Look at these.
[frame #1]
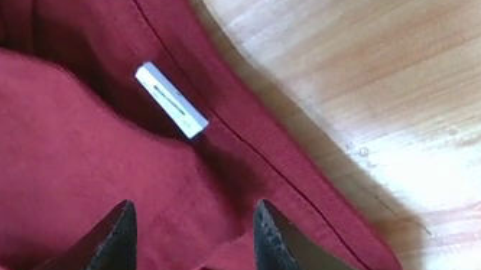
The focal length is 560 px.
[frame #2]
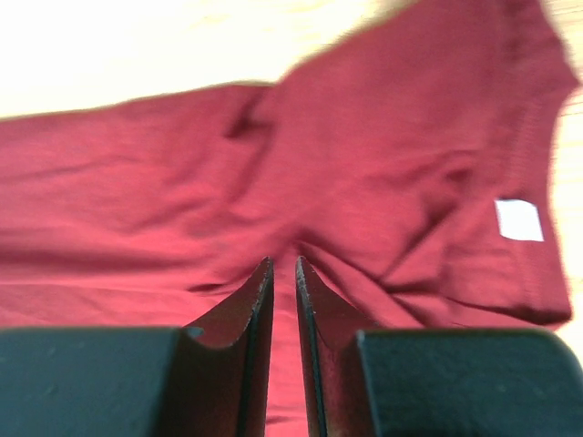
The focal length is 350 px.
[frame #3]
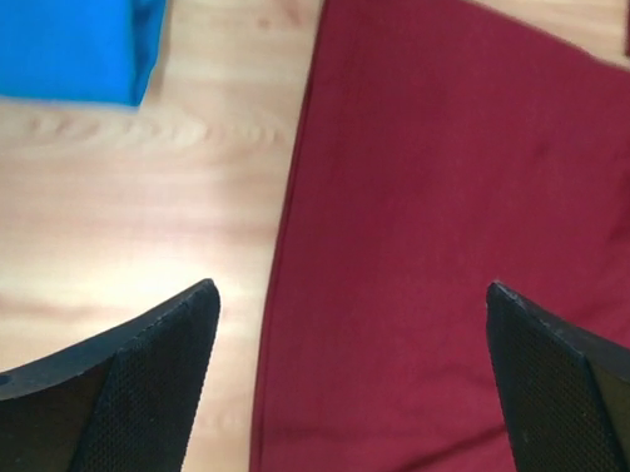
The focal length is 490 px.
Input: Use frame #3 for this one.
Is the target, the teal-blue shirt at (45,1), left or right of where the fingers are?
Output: left
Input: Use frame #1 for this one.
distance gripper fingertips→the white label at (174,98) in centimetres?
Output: 3.6
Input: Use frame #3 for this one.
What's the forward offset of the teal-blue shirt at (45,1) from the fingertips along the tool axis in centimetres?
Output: 16.0
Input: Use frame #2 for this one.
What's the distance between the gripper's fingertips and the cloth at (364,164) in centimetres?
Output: 9.2
